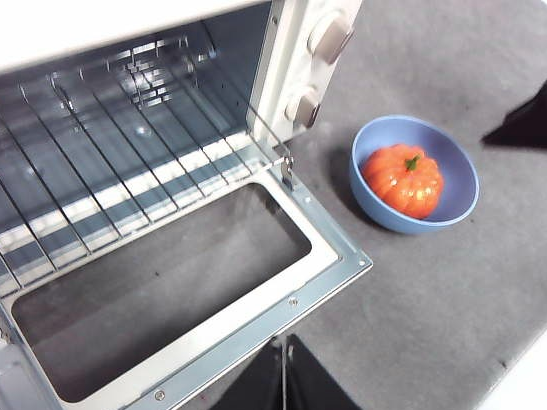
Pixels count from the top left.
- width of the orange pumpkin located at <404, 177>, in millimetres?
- 81 millimetres.
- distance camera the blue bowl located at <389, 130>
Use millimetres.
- 494 millimetres.
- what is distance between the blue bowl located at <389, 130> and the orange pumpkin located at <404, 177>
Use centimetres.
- 7.7 centimetres.
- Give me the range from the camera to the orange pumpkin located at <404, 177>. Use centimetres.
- 44.3 centimetres.
